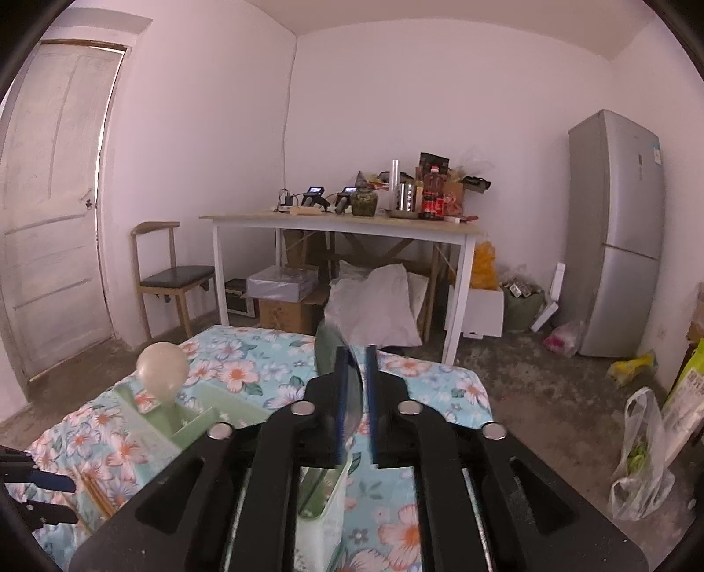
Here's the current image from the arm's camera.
which one closer to camera, pixel (522, 369) or pixel (400, 133)? Answer in a sentence.
The nearer one is pixel (522, 369).
In this photo, does pixel (274, 279) lie less than 1m from the point the shot was taken from?
no
Estimate the camera's range to pixel (514, 188). I need it in meters. Answer in a sentence.
The camera is 1.65m from pixel (514, 188).
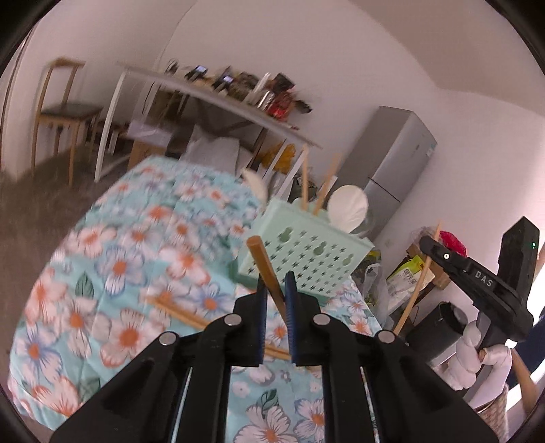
which one closer to camera, pixel (360, 267) or pixel (426, 337)? Answer in a sentence.
The nearer one is pixel (426, 337).
In this photo, does pixel (245, 318) lie less than 0.14m from the point the shot was taken from?
yes
Estimate the camera's range to pixel (198, 138). I need it in meters. Answer in a sentence.
The camera is 1.29m from pixel (198, 138).
